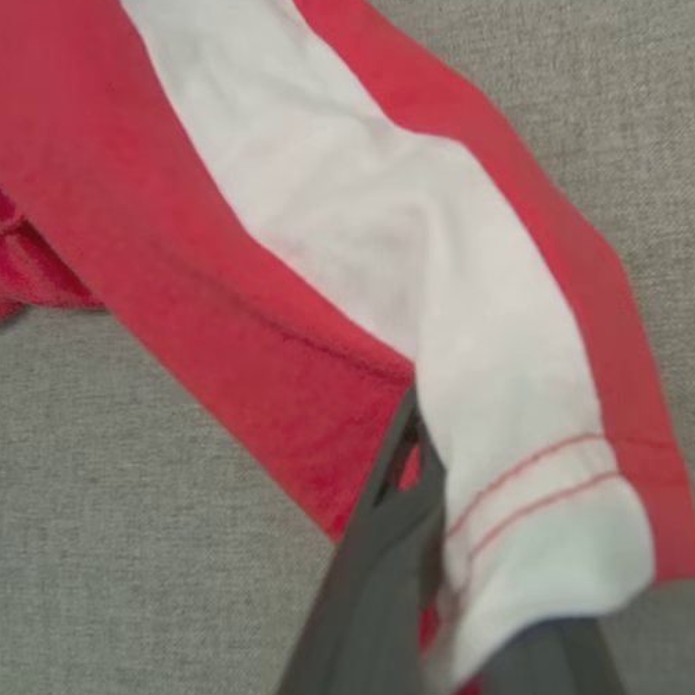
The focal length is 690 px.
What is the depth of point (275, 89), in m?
0.117
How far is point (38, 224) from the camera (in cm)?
11.8
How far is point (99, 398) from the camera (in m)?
0.160
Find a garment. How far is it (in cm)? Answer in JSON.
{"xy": [287, 193], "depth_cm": 10.8}
